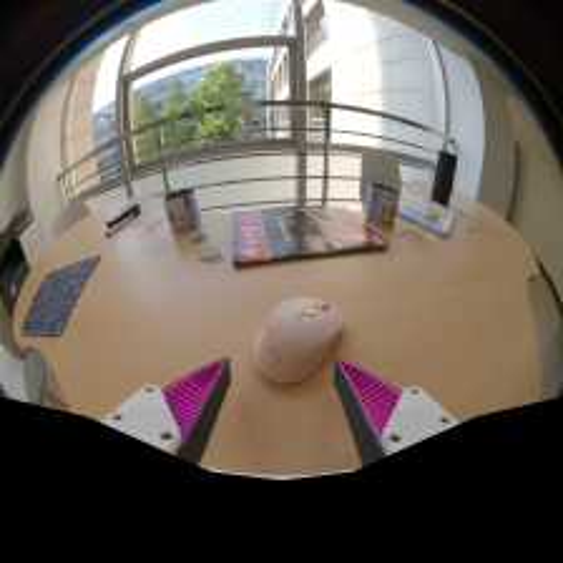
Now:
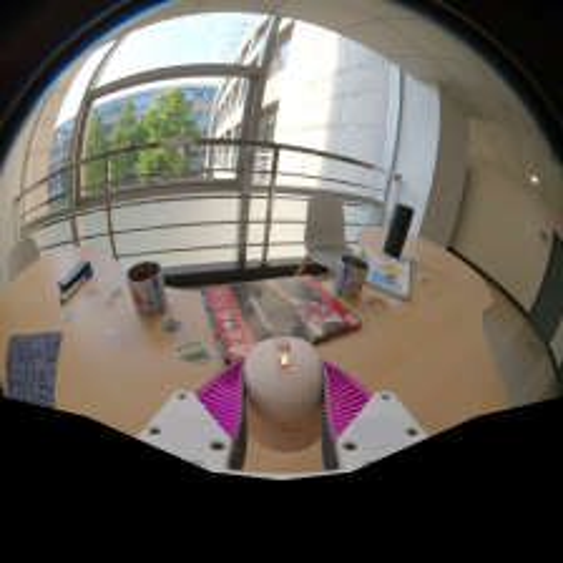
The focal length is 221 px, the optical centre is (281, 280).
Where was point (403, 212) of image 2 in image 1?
[446, 158]
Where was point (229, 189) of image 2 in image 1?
[286, 147]
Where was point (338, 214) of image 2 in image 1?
[394, 170]
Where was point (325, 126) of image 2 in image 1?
[379, 91]
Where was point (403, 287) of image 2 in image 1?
[444, 227]
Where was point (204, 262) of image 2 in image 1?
hidden
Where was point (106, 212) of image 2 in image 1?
[162, 174]
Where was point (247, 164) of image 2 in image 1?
[300, 123]
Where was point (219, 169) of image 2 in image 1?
[274, 129]
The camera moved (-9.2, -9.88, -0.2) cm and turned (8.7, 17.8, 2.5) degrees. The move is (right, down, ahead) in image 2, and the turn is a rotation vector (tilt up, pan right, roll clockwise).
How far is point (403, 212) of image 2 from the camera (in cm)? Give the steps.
Same point in image 1: (446, 158)
Lens distortion: too large to triangulate
Depth ≈ 71.5 cm
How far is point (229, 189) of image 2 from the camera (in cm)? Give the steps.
Same point in image 1: (286, 147)
Lens distortion: too large to triangulate
Depth ≈ 160.8 cm
